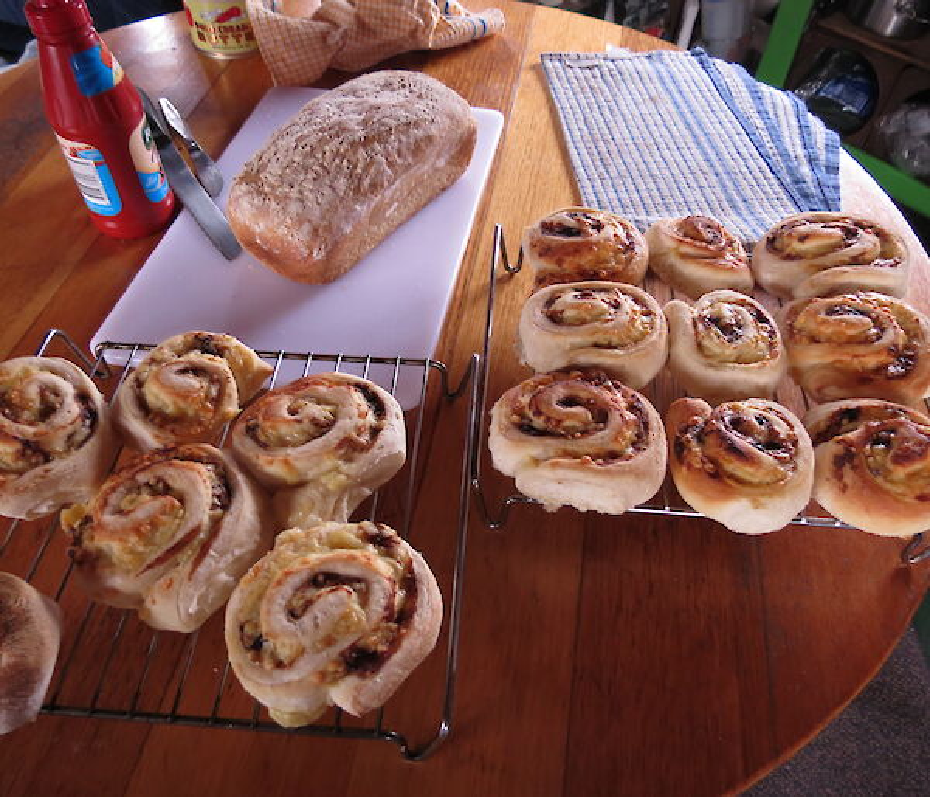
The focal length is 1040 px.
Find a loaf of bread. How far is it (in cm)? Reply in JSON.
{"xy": [351, 174], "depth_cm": 81.5}
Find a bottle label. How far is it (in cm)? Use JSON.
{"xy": [148, 162], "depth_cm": 80.7}
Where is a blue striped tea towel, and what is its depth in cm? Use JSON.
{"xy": [692, 138], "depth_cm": 95.3}
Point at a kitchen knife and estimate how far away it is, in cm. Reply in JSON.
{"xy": [189, 186], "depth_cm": 86.1}
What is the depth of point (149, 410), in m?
0.646
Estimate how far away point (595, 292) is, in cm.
70.5
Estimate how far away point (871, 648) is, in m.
0.634
